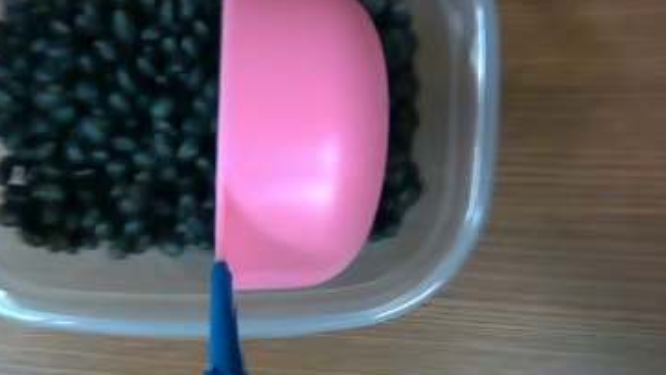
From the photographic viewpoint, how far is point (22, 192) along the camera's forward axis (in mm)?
178

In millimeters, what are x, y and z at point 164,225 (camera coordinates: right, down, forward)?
(-58, 13, 201)

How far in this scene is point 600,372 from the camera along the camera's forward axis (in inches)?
9.93

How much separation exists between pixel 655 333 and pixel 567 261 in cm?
4.6

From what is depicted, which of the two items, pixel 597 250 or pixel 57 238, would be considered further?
pixel 597 250

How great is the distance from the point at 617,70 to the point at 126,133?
17.8 cm

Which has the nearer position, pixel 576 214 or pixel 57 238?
pixel 57 238

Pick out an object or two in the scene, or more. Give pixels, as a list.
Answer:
- pink scoop (297, 129)
- clear plastic tub (475, 100)

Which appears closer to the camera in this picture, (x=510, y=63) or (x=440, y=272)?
(x=440, y=272)

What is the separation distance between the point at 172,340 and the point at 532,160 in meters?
0.16

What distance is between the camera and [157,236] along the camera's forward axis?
7.84 inches

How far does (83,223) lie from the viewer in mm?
188

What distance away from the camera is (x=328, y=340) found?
0.791ft

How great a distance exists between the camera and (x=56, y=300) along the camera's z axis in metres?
0.16

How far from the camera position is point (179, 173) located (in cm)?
20.0

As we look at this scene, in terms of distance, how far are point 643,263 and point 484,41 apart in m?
0.14

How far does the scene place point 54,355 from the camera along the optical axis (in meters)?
0.23

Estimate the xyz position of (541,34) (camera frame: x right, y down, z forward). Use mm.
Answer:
(74, -55, 233)
